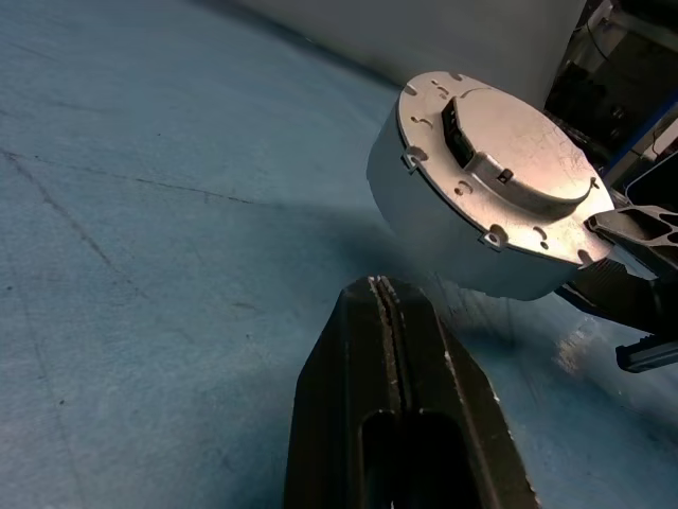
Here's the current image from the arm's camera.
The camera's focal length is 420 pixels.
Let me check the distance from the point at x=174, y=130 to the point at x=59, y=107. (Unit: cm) 4.3
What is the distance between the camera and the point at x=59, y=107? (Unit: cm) 15.7
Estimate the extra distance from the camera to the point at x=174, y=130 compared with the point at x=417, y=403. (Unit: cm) 12.5
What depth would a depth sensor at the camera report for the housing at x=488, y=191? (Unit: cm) 13.1
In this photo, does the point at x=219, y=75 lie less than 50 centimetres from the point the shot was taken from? Yes.
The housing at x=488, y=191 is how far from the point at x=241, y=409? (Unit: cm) 9.6
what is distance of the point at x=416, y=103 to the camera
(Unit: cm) 14.4
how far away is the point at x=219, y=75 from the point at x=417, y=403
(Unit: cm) 27.9
